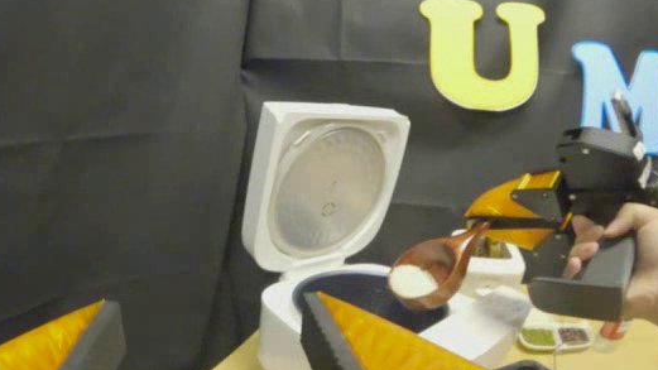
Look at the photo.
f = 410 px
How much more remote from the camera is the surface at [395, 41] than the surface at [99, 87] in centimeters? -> Around 35.7 centimeters
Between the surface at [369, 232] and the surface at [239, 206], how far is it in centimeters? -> Around 65.3 centimeters
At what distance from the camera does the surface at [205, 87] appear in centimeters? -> Around 107.6 centimeters
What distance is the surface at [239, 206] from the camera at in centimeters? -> Around 126.7 centimeters
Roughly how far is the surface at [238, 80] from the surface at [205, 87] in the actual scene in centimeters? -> Around 16.9 centimeters
